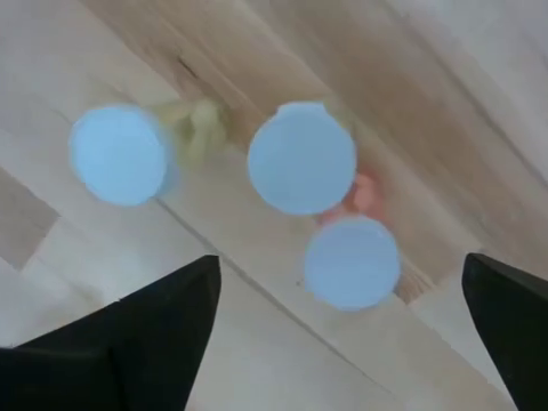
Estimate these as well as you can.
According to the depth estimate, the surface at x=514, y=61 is 12 centimetres from the camera.
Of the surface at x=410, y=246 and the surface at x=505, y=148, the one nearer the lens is the surface at x=505, y=148.
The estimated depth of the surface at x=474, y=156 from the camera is 14 centimetres.
